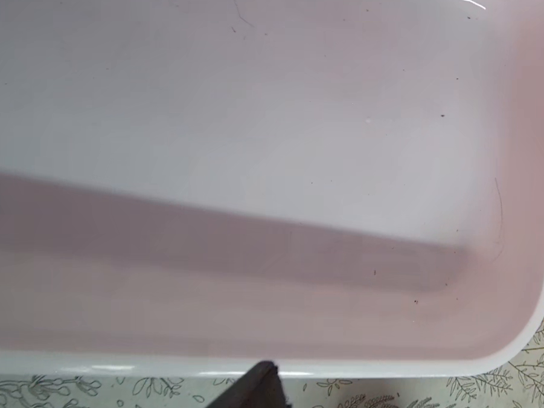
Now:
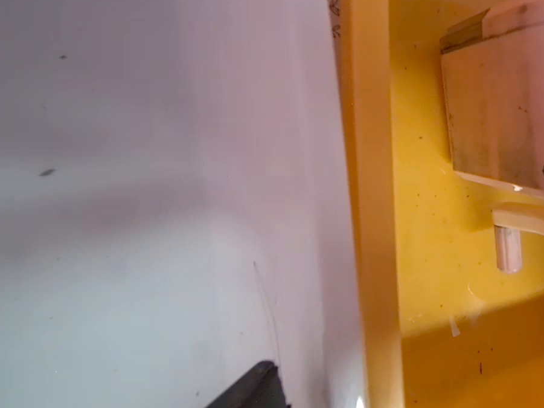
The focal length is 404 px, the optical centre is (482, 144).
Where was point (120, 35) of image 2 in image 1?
[483, 77]
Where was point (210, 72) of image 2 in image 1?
[504, 98]
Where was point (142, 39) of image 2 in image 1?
[488, 80]
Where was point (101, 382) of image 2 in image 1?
[442, 202]
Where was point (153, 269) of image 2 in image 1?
[468, 165]
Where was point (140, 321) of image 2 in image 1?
[459, 184]
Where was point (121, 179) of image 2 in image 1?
[469, 127]
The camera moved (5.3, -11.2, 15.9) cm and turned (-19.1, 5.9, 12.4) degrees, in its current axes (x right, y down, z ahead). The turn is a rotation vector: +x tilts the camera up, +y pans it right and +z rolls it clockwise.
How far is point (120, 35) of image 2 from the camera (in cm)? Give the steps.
Match in image 1: (483, 77)
Lens distortion: small, but non-square pixels can throw off triangulation
Depth by eye ≈ 11.6 cm
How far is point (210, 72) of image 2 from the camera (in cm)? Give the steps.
Match in image 1: (504, 98)
Lens distortion: small
Corrected for the turn = (504, 98) rotated by (19.1, -5.9, -12.4) degrees = (435, -48)
Disparity in x = 435 - 210 = 225 px
Pixels from centre = 435 - 482 = -47 px
Depth = (focal length × move right - pixels from centre × move ahead) / disparity = (404 × 5.3 - (-47) × 15.9) / 225 = (2141.2 - (-747.3)) / 225 = 2888.5 / 225 = 12.8 cm
